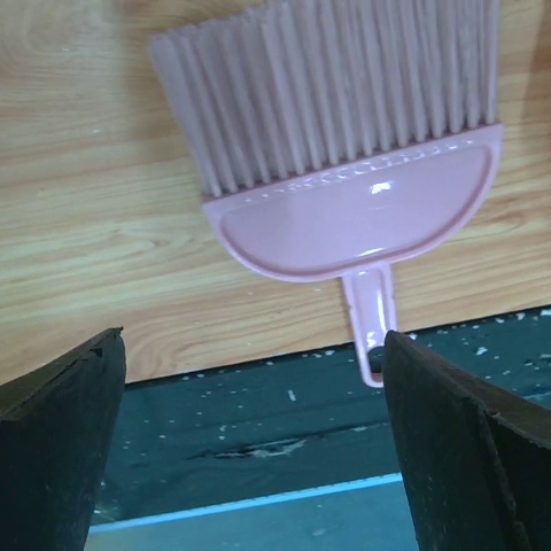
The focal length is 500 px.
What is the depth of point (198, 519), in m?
0.340
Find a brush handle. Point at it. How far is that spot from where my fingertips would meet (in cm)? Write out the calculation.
Where the fingertips would meet: at (252, 338), depth ≈ 14.9 cm
Brush handle: at (367, 284), depth ≈ 23.5 cm
Ahead = object depth − fingertip depth = 23.5 − 14.9 = 8.6 cm
Right of the fingertips ≈ 5.4 cm
Down from the fingertips ≈ -1.6 cm
Distance = √(ahead² + right² + down²) = √(8.6² + 5.4² + (-1.6)²) = 10.3 cm
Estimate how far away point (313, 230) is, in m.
0.219
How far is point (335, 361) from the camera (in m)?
0.266
